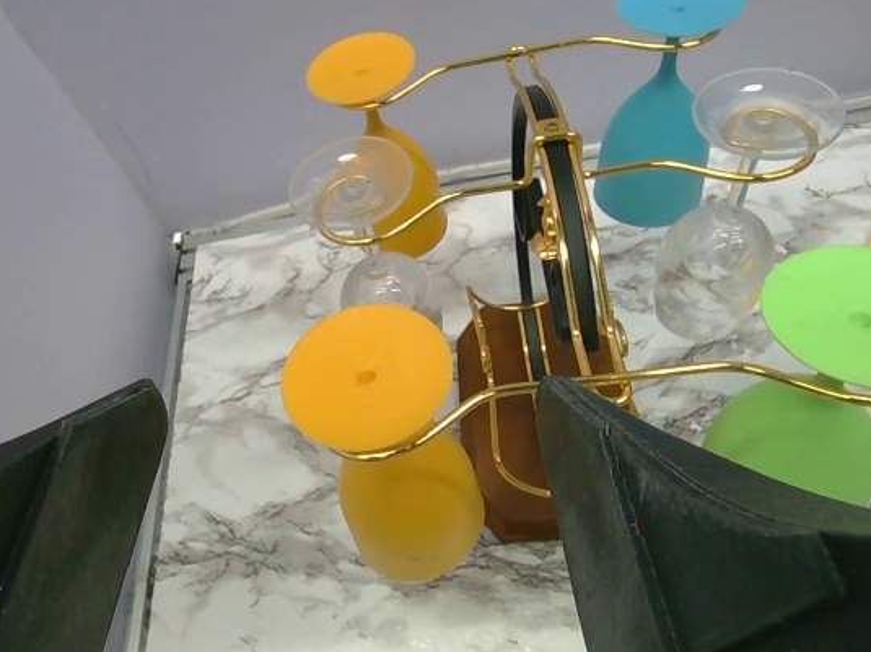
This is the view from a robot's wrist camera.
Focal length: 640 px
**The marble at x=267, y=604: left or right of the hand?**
For the marble at x=267, y=604, it's left.

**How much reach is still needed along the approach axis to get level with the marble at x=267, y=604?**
6.4 cm from the fingertips.

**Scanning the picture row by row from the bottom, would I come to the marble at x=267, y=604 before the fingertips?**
Yes.

